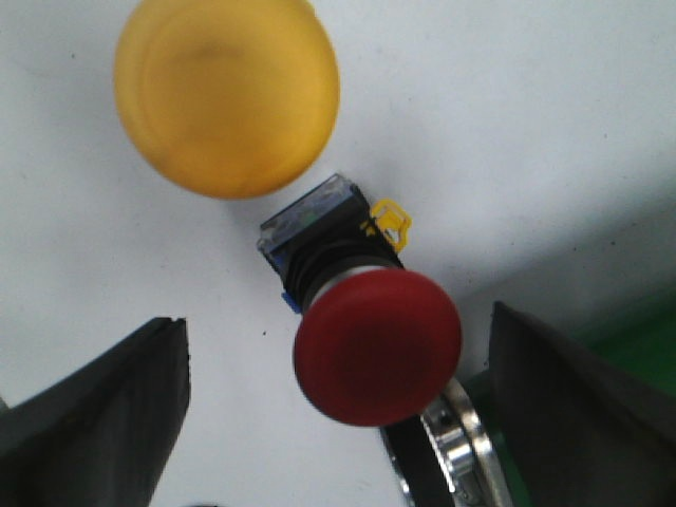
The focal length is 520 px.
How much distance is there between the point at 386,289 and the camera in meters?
0.109

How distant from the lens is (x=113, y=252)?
169 mm

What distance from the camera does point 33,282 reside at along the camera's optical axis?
0.546 feet

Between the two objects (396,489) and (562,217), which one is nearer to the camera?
(562,217)

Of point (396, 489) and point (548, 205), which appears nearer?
point (548, 205)

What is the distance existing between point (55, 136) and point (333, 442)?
6.05 inches

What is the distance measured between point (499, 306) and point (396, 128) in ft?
0.255

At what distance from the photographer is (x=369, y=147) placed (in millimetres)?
175

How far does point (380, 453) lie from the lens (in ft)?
0.732

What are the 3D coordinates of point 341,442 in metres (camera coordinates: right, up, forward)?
(0.001, -0.088, 0.216)

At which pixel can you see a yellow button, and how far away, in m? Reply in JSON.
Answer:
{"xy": [227, 96], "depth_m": 0.088}

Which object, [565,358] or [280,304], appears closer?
[565,358]

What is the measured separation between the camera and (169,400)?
0.347ft

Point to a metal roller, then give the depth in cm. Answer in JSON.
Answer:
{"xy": [457, 448], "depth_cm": 13.4}

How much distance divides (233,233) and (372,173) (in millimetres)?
52

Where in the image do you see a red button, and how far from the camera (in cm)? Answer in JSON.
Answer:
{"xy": [377, 346], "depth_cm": 11.2}

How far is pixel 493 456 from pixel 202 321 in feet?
0.343

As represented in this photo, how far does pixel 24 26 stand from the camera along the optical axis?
0.142 metres

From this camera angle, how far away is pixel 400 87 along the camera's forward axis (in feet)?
0.558

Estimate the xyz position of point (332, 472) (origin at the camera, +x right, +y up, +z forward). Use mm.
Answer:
(-3, -103, 221)
